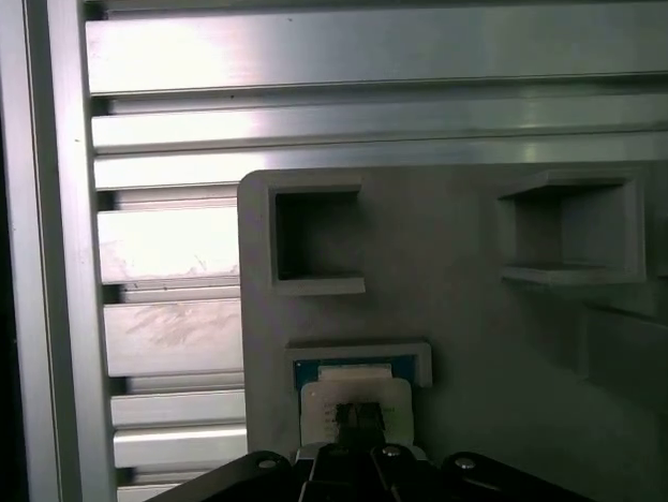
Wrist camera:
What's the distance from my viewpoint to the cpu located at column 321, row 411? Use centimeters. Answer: That's 15.8 centimeters.
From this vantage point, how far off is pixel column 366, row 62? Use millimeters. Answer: That's 180 millimeters.
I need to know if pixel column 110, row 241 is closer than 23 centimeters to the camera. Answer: yes
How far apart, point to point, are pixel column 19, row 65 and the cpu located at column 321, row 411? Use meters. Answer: It's about 0.187 meters.
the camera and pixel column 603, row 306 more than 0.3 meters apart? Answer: no
